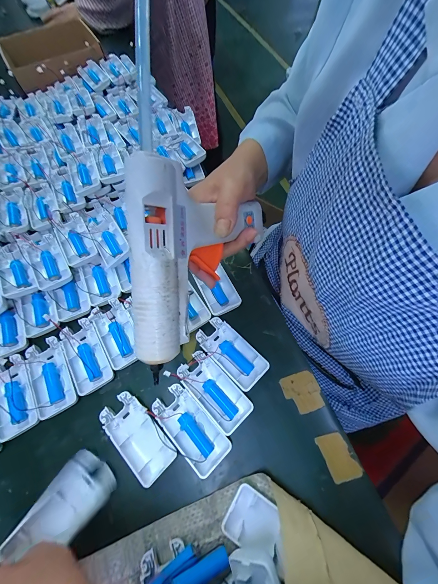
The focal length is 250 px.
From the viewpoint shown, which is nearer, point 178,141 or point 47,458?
point 47,458

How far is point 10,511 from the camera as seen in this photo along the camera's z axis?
260mm

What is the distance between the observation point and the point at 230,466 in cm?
27.3

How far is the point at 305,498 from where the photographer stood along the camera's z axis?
0.254 m

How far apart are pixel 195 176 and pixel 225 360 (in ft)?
1.084

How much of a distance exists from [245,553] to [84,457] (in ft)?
0.599

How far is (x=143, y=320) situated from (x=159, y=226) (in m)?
0.080

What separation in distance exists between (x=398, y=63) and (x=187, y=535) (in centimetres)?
42.2

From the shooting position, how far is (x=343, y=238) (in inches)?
7.45

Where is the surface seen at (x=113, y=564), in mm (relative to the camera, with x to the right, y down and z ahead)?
(-102, 265, 241)

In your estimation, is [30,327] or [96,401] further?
[30,327]

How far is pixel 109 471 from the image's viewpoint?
0.870 feet

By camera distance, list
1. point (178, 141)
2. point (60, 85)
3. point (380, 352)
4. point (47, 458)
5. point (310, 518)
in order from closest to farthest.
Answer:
point (380, 352) → point (310, 518) → point (47, 458) → point (178, 141) → point (60, 85)

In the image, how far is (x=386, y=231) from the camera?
0.155m

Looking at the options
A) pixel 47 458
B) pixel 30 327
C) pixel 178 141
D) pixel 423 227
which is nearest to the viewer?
pixel 423 227

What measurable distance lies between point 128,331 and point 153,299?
0.514ft

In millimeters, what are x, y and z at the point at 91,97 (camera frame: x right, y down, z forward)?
(-283, -432, 550)

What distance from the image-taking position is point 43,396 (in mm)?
298

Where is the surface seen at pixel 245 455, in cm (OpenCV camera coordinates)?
(2.9, 18.3, 27.8)

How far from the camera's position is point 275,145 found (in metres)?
0.299

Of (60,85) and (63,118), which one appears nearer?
(63,118)

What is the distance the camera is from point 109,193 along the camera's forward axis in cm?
43.5

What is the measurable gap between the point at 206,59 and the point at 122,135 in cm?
56.7
